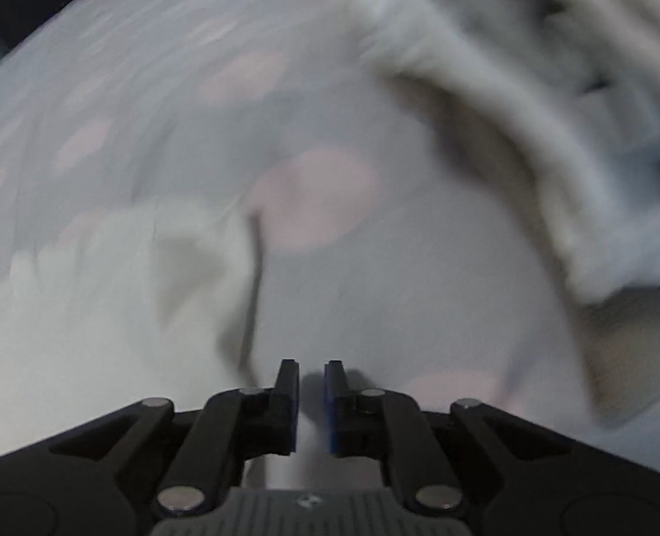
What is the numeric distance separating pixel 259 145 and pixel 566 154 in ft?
0.71

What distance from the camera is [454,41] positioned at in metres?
0.12

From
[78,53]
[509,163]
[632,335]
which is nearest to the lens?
[632,335]

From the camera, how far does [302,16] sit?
35.7 cm

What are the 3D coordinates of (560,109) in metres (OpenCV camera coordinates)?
(0.050, -0.034, 0.081)

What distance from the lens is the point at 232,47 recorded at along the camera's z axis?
36.4cm

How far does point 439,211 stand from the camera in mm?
203

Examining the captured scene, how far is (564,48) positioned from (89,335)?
261mm

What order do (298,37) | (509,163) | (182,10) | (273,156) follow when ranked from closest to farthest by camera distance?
1. (509,163)
2. (273,156)
3. (298,37)
4. (182,10)

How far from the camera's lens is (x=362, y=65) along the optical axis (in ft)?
0.93

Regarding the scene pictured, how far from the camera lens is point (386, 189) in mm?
220

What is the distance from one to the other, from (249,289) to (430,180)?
105mm

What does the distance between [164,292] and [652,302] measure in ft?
0.73

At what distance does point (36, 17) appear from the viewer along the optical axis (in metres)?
1.52

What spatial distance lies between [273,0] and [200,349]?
380 millimetres

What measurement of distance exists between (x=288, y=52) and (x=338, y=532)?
1.139 ft

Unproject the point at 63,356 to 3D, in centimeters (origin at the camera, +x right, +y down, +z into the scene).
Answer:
(-16.2, 5.4, 22.9)

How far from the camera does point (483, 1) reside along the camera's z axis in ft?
0.33

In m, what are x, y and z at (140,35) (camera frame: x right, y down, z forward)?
(-0.250, -0.311, 0.487)

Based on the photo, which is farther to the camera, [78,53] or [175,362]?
[78,53]

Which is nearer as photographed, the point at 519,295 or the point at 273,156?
the point at 519,295

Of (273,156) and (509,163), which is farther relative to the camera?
(273,156)

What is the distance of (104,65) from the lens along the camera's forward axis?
476 millimetres
